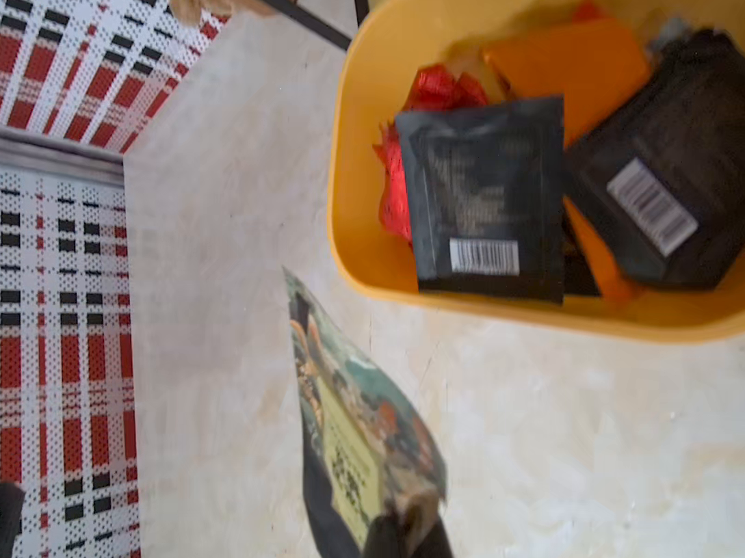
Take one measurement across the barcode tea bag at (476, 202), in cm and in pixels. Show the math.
True size ≈ 7.5 cm
Edges: (410, 204), (561, 200)
Size in the image = √((561 − 410)² + (204 − 200)²) = 151 px
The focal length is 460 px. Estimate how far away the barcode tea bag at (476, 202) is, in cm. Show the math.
Distance from the camera = focal length × true size ÷ size in the image = 460 × 7.5 ÷ 151 = 22.8 cm
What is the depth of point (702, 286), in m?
0.187
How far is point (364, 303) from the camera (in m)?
0.366
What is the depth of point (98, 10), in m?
0.521
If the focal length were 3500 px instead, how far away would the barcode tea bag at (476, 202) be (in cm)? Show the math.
Distance from the camera = focal length × true size ÷ size in the image = 3500 × 7.5 ÷ 151 = 173.8 cm
